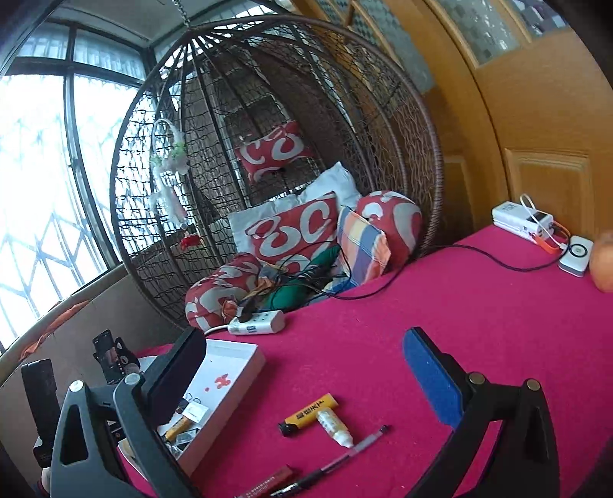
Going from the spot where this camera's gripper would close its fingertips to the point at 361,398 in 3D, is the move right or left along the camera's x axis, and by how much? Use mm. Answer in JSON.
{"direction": "right", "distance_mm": 69}

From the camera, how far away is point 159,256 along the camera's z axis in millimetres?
730

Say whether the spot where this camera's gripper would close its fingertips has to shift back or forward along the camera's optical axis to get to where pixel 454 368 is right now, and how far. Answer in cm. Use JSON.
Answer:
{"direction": "back", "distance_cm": 6.0}

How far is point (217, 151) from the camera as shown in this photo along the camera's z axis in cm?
94.0

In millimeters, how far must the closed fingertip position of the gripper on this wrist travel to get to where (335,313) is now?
320

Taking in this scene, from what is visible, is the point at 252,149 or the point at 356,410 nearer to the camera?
the point at 356,410

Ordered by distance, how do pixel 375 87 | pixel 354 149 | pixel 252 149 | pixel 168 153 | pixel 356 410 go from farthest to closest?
pixel 252 149 > pixel 354 149 > pixel 168 153 > pixel 375 87 > pixel 356 410

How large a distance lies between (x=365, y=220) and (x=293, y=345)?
354 millimetres

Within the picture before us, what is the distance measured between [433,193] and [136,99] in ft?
3.019

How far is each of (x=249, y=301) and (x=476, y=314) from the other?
17.56 inches

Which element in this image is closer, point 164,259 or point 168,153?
point 168,153

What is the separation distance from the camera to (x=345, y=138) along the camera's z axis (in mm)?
861

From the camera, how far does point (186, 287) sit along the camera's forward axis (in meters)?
0.756

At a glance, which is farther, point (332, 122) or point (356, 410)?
point (332, 122)

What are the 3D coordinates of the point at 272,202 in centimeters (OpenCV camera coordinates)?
(-14.2, -25.3, 103.9)

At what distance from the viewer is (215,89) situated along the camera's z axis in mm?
754

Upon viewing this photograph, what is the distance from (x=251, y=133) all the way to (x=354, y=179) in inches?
20.01

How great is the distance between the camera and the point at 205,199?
0.976 metres

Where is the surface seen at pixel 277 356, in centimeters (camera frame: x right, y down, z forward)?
(-4.6, 17.2, 39.0)

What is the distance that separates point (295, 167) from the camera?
1.043m

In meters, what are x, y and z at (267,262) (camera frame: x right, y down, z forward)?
(-0.138, 0.012, 0.878)

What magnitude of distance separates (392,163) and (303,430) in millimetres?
749

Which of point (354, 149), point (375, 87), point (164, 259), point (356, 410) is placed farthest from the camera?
point (354, 149)

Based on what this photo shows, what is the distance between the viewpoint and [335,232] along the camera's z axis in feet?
2.805

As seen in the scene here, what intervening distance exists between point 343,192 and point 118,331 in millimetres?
973

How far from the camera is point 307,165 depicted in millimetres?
1032

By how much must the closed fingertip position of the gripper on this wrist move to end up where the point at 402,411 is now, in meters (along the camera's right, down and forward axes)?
(0.107, 0.130, 0.074)
